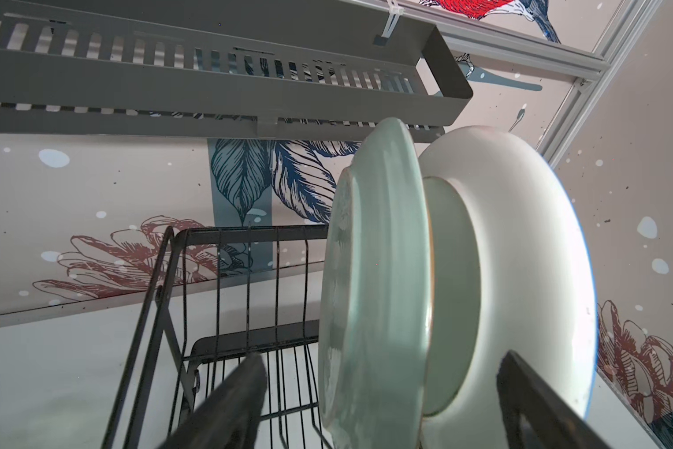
Splitting the image down the middle, would the right piece hold less or more of the white plate seen at x=530, y=234 than the left piece?
More.
Sliding the white plate seen at x=530, y=234 straight sideways out of the frame, which way is the shorter trip, right or left?
Right.
